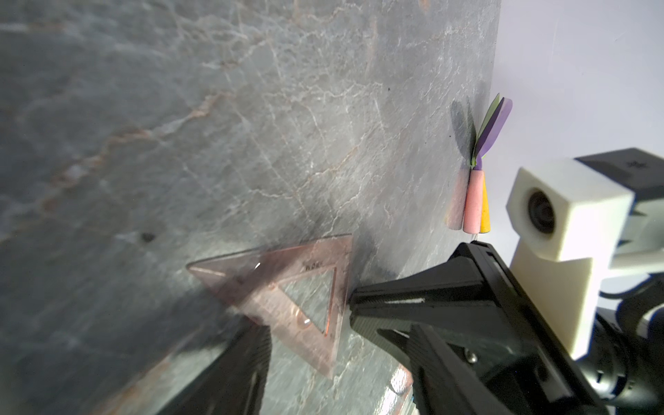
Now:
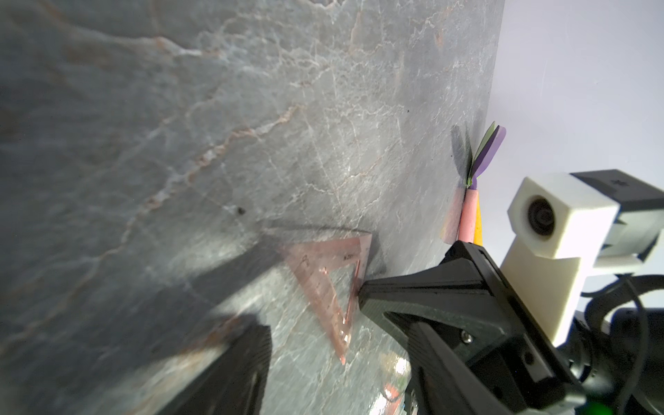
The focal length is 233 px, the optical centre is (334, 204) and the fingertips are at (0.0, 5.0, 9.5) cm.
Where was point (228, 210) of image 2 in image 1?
[125, 239]
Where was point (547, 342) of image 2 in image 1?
[565, 355]
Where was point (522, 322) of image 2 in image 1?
[535, 332]
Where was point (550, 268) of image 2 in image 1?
[560, 270]
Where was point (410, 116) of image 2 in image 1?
[392, 94]
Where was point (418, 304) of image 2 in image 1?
[412, 320]
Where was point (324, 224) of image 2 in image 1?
[284, 234]
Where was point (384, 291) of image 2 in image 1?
[374, 307]
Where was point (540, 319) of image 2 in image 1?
[556, 328]
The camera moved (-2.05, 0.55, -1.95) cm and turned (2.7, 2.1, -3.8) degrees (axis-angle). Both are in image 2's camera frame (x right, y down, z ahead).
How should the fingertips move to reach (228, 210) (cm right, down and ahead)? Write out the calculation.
Same point in image 1: (125, 239)
Lens distortion: small
Without the rotation = (125, 239) rotated by (-2.7, -2.1, 3.8) degrees = (105, 237)
Parallax in x = 105 - 228 = -123 px
Pixels from centre = 105 - 334 = -229 px
Depth = (focal length * move right - pixels from centre * move ahead) / parallax = (233 * (-2.05) - (-229) * (-1.95)) / (-123) = (-477.65 - 446.55) / (-123) = -924.2 / (-123) = 7.5 cm
Right of the camera = (x - centre x) * depth / focal length = (228 - 334) * 7.5 / 233 = -3.4 cm
Down from the camera = (y - centre y) * depth / focal length = (210 - 204) * 7.5 / 233 = 0.2 cm
Offset = (right, down, depth) - fingertips = (-3.4, 0.2, 7.5) - (0.0, 5.0, 9.5) = (-3.4, -4.8, -2.0) cm
If I closed now, would that point be between the fingertips? no
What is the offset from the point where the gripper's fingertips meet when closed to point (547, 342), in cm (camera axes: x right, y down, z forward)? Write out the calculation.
Same point in image 1: (565, 355)
Lens distortion: small
Without the rotation = (565, 355) rotated by (-2.7, -2.1, 3.8) degrees = (545, 380)
Parallax in y = 380 - 342 = 38 px
Pixels from centre = 380 - 204 = 176 px
Depth = (focal length * move down - pixels from centre * move ahead) / parallax = (233 * 0.55 - 176 * (-1.95)) / 38 = (128.15 - (-343.2)) / 38 = 471.35 / 38 = 12.4 cm
Right of the camera ≈ 11.4 cm
Down from the camera ≈ 6.9 cm
Offset = (right, down, depth) - fingertips = (11.4, 6.9, 12.4) - (0.0, 5.0, 9.5) = (11.4, 1.9, 2.9) cm
If I closed now, would that point be between the fingertips? no
